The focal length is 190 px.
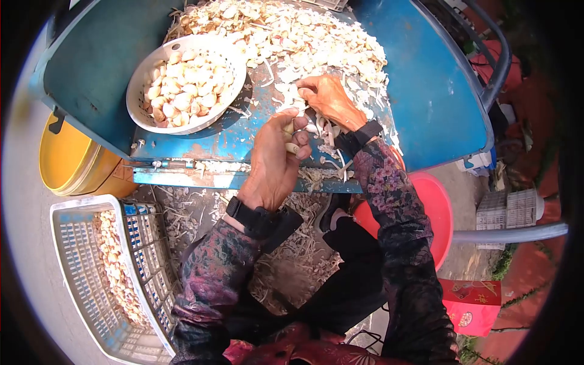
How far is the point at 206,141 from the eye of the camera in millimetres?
298

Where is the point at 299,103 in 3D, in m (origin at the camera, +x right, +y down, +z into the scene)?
(0.024, -0.147, 0.357)

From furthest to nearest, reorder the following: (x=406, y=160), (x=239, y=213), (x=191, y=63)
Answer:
1. (x=406, y=160)
2. (x=191, y=63)
3. (x=239, y=213)

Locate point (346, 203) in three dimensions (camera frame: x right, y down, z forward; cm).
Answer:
(22.3, 10.3, 68.3)

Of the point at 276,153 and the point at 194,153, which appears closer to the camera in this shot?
the point at 276,153

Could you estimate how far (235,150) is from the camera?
1.017 ft

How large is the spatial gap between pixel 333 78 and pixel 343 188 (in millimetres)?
216

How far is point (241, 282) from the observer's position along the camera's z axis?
0.695 feet

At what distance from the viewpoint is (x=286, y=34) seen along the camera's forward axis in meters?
0.326

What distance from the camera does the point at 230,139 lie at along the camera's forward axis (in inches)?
12.31

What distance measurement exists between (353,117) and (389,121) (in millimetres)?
247

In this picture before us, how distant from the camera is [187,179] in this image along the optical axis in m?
0.296

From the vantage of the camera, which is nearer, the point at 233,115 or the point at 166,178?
the point at 166,178

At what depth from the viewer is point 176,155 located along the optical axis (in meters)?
0.282

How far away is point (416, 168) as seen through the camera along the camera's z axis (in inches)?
15.38

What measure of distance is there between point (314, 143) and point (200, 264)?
283 mm

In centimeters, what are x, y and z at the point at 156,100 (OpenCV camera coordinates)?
(-22.5, -13.1, 24.6)

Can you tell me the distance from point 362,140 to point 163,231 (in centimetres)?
65.9

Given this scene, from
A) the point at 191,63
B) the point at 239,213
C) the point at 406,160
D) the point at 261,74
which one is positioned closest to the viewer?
the point at 239,213

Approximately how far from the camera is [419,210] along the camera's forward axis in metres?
0.227

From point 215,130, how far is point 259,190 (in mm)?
175

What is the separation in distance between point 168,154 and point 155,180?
2.16 inches
